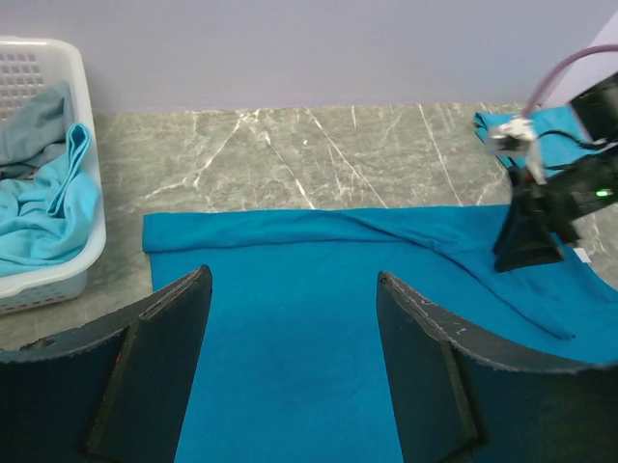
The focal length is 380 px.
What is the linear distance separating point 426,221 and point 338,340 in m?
0.237

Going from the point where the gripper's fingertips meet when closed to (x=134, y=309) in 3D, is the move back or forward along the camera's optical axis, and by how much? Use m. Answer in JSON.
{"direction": "back", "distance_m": 0.049}

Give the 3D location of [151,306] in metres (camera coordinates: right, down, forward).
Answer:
(-0.042, 0.020, 0.102)

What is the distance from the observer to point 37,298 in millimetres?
345

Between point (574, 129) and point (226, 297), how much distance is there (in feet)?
2.503

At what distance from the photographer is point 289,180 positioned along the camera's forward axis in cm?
54.7

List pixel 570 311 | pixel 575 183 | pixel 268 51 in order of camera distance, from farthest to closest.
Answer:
pixel 268 51, pixel 570 311, pixel 575 183

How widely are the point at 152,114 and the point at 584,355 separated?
68.2cm

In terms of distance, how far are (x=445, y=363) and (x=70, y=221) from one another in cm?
31.9

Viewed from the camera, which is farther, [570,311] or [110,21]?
[570,311]

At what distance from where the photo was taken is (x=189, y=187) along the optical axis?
0.502 m

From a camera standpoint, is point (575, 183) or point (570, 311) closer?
point (575, 183)

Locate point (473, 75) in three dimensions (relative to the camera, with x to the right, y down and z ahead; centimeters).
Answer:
(32.6, -31.1, 73.6)

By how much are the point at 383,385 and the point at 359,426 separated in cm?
5.1

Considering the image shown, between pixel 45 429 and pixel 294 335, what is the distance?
35.9 cm

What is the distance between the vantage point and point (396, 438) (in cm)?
36.8

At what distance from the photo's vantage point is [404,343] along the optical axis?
10.7cm

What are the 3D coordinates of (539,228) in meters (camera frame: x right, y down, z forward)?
(0.263, -0.007, 0.426)

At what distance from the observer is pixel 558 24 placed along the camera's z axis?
70.2cm

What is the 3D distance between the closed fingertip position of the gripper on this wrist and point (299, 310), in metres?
0.287

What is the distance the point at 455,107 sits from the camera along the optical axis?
76.7cm

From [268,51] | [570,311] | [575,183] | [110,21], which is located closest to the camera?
[575,183]

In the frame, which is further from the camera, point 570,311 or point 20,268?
point 570,311

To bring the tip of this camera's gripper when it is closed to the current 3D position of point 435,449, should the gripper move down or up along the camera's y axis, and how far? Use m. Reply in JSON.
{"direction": "down", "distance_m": 0.030}

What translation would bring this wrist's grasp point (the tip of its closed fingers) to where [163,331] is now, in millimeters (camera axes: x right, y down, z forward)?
(-33, 9, -48)

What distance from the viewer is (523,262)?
461mm

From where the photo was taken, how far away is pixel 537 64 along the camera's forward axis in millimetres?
768
